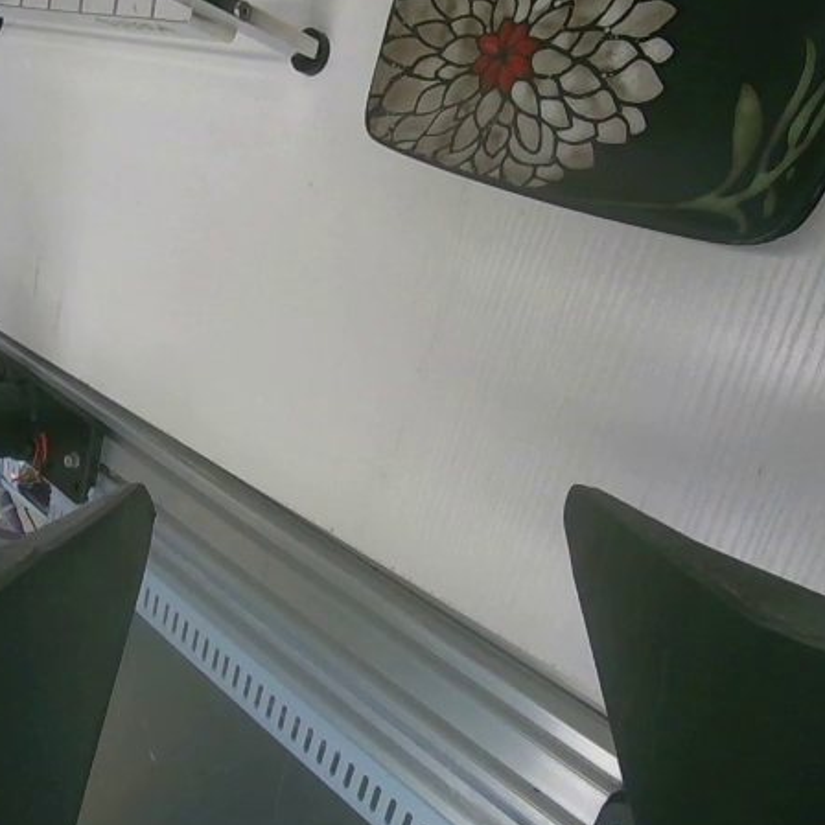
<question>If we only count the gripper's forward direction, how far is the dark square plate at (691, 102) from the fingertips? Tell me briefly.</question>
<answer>175 mm along the approach axis.</answer>
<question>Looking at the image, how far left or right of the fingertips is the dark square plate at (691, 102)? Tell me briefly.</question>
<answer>About 124 mm to the right.</answer>
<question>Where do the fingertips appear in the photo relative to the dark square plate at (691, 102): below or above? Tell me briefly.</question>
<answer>In the photo, the fingertips are below the dark square plate at (691, 102).</answer>
